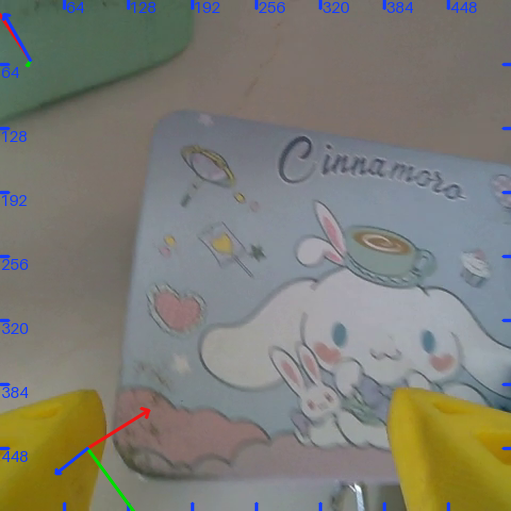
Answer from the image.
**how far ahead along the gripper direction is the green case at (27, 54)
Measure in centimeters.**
Around 14.3 centimeters to go.

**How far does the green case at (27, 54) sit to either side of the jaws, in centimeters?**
Close to 10.1 centimeters left.

